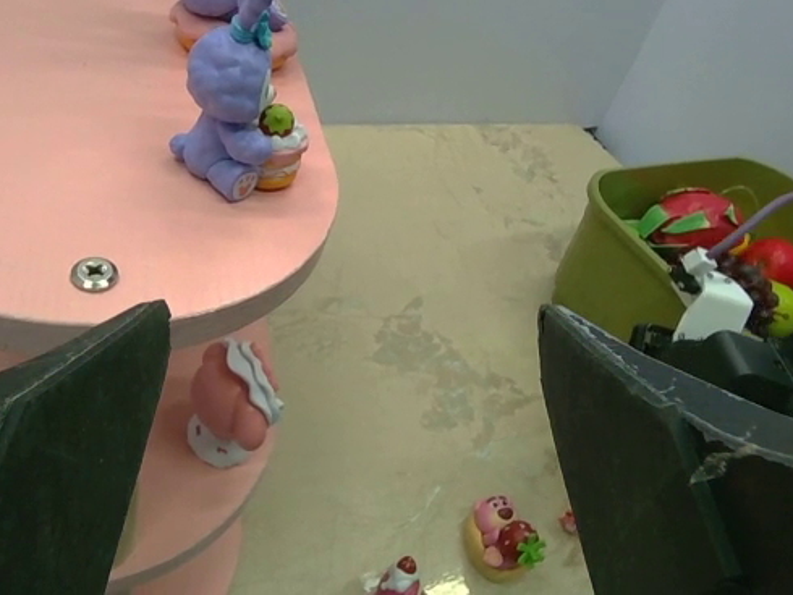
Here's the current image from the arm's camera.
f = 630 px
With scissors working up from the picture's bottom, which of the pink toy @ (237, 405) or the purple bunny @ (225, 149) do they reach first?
The pink toy

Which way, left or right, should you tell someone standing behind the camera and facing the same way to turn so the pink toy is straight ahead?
Left

